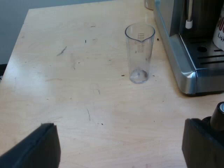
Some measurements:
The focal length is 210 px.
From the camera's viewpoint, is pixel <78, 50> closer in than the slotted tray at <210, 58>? No
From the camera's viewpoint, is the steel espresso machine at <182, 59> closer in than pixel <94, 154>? No
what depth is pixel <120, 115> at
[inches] 15.2 in
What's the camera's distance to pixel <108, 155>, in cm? 34.0 cm
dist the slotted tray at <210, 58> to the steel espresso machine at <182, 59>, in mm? 48 mm
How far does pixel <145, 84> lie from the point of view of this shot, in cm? 43.4 cm
